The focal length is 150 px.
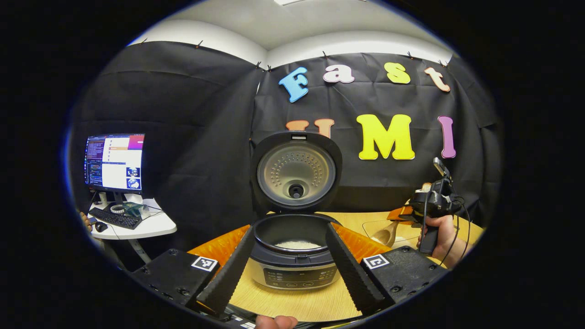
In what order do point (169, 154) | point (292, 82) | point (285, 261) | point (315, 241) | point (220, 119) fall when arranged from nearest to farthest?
point (285, 261) < point (315, 241) < point (169, 154) < point (220, 119) < point (292, 82)

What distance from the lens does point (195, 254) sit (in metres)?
0.068

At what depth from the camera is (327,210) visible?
30.55 inches

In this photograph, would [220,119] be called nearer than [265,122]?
Yes

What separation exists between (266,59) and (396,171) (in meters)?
1.629

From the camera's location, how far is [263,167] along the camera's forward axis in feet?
1.072

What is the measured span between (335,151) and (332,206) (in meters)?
0.565

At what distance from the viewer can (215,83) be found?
733 millimetres

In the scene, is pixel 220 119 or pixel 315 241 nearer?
pixel 315 241

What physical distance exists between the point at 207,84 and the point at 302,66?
2.350 ft

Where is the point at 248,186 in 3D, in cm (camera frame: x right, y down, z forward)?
(-29.0, 15.9, 94.5)

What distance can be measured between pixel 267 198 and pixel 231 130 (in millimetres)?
704

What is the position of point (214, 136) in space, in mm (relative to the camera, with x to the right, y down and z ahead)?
(-473, -206, 787)

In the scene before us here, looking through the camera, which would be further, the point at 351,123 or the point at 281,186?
the point at 351,123

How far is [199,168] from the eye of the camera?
72.9cm

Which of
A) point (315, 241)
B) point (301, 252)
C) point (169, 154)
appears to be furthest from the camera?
point (169, 154)

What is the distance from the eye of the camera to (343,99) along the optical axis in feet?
2.451

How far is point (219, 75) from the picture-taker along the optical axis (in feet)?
2.408

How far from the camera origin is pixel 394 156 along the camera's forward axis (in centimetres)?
61.4

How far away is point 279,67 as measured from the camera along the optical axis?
0.972 m

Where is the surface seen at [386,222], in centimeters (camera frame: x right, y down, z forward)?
(44.4, 29.6, 51.9)

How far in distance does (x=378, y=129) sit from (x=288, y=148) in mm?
607

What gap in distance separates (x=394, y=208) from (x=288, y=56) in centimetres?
161.3
